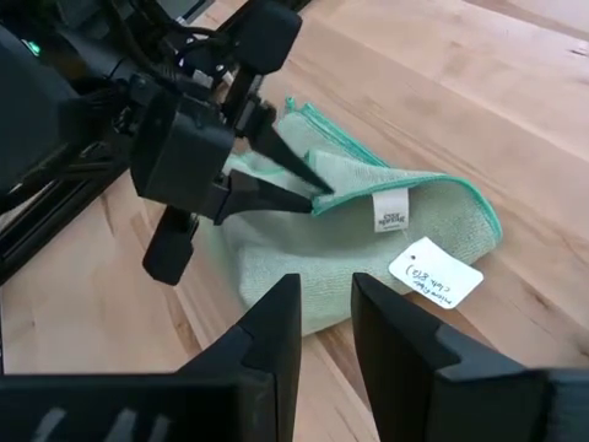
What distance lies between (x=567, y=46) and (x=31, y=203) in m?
0.63

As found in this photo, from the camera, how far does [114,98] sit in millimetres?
204

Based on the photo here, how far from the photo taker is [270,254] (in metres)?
0.33

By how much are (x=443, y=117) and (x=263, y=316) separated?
1.022 feet

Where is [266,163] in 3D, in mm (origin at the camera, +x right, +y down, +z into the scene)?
(-26, -54, 378)

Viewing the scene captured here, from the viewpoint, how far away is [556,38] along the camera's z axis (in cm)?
32.6

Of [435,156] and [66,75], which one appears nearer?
[66,75]

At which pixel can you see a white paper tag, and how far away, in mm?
[436, 273], 270 mm

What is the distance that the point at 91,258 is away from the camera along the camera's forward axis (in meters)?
0.46

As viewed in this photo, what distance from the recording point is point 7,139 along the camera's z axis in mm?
173

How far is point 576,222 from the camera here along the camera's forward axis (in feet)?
0.84

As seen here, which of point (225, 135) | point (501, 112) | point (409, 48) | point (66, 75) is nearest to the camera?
point (66, 75)

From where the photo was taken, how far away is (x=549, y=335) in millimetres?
236

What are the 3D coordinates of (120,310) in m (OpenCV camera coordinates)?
(-0.176, 0.090, 0.401)

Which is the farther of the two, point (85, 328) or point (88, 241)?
point (88, 241)

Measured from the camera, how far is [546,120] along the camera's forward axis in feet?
0.98

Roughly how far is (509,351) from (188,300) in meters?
0.26

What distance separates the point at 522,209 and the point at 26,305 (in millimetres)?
533
